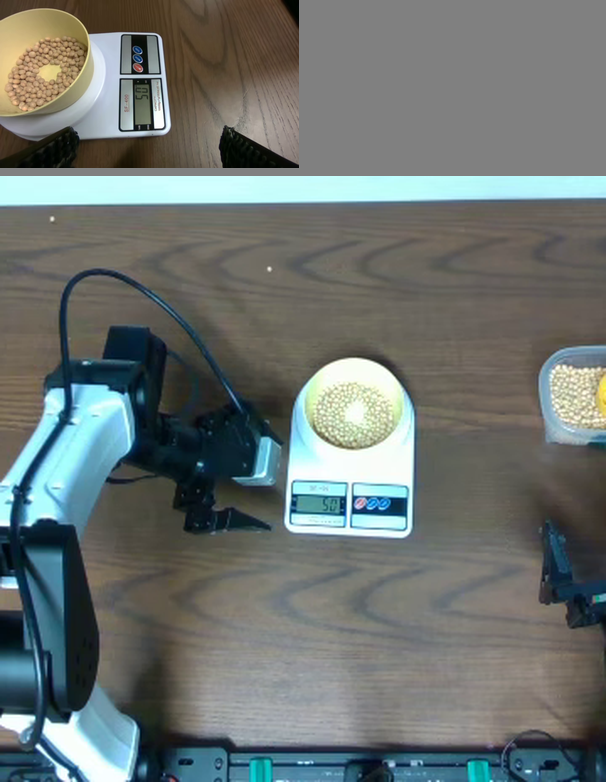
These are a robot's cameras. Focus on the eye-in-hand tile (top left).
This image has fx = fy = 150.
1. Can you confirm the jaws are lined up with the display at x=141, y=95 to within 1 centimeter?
no
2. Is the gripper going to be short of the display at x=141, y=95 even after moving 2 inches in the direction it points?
yes
